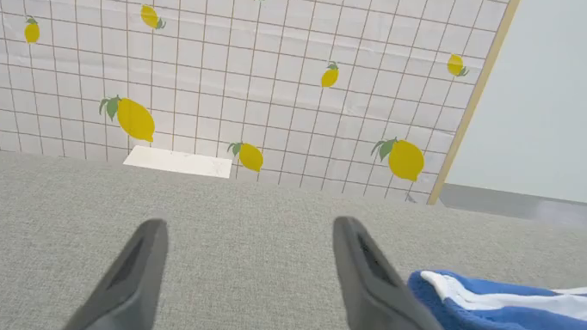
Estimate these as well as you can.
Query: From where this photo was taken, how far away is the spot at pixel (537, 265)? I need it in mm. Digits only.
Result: 366
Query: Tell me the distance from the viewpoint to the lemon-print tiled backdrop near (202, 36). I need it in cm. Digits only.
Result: 81.3
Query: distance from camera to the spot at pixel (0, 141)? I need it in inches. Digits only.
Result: 34.5
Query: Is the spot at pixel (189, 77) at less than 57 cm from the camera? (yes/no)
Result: no
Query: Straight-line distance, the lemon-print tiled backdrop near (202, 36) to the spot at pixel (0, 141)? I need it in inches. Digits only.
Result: 20.9
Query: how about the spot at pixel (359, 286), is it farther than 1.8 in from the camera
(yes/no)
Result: yes
